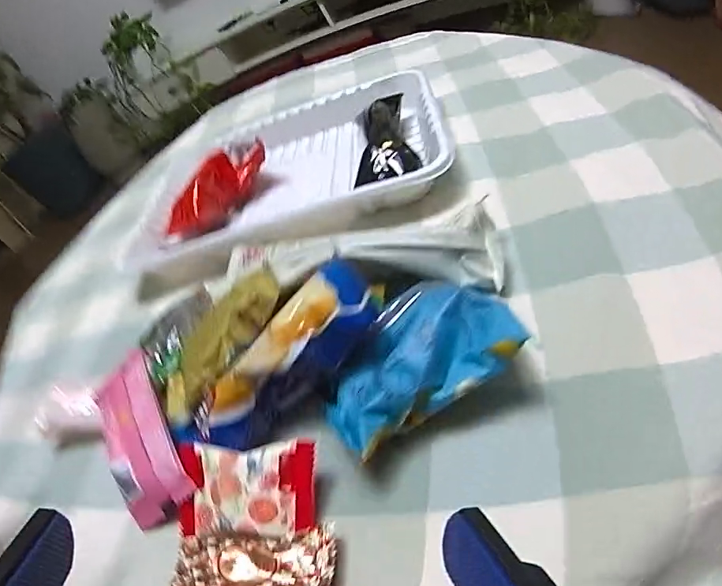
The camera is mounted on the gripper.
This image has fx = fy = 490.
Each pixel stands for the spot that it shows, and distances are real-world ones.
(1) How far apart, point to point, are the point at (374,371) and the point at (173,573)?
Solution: 13.2 cm
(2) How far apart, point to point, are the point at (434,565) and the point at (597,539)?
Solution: 6.2 cm
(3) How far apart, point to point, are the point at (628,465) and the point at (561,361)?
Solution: 5.7 cm
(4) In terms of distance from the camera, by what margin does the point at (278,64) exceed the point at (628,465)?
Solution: 193.8 cm
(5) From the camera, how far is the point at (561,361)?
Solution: 20.2 cm
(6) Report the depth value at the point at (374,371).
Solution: 20.0 cm
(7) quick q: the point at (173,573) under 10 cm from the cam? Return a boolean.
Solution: false
